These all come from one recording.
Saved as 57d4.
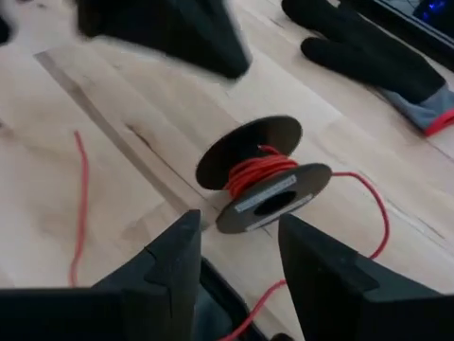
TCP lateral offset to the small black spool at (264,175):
Right 0.6 in.
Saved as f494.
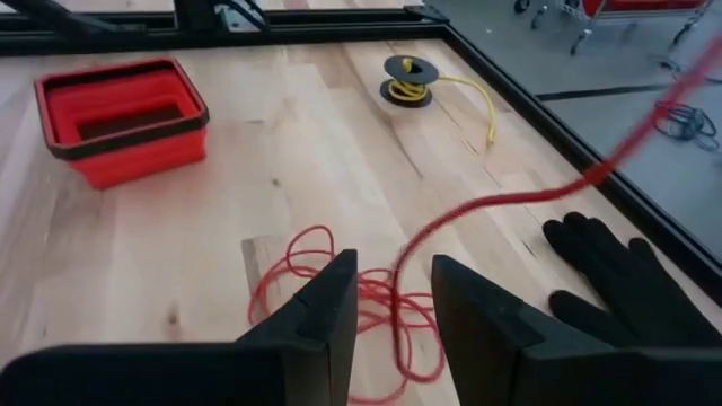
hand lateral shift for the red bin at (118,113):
Left 9.9 in.
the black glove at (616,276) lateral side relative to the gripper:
Right.
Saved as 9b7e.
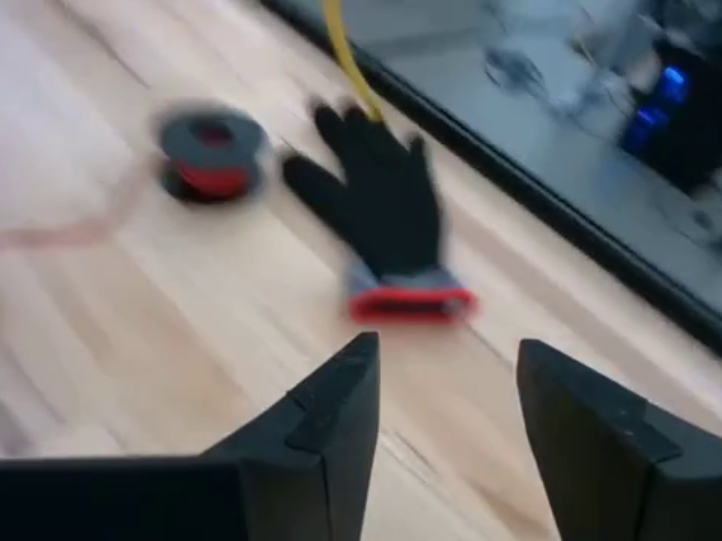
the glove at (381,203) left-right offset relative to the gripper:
Left 1.1 in.
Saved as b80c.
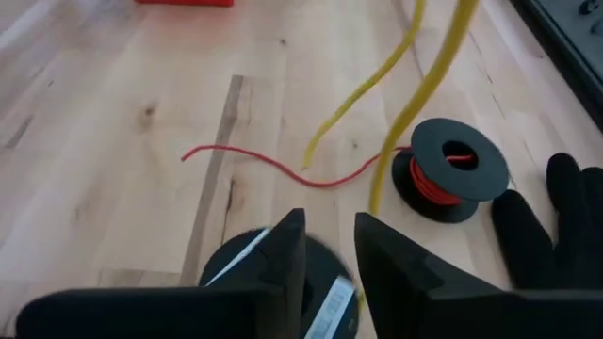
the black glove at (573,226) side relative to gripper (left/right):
Right.
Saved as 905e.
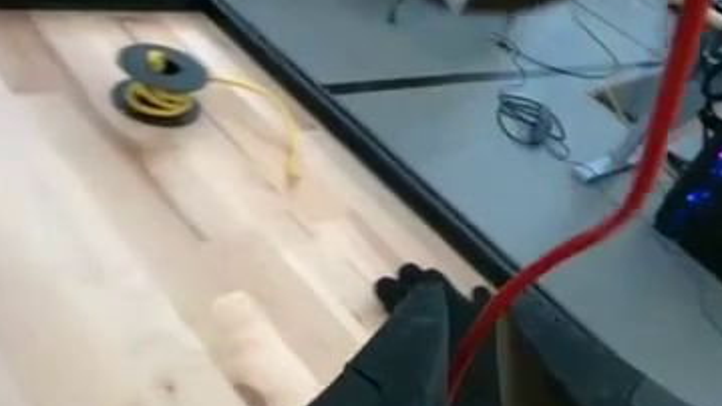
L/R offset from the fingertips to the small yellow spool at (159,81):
Left 8.0 in.
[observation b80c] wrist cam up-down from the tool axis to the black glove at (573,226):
Down 2.1 in.
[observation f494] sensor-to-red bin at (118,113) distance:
14.0 in.
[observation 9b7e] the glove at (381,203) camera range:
13.3 in.
